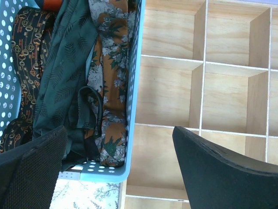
After a 8.7 cm push forward along its pointing axis, is the end effector still shy of the wooden compartment tray at pixel column 230, row 95?
yes
left/right distance from the fingertips to the wooden compartment tray at pixel column 230, row 95
Use centimeters. Use signs: + is right.
20.5
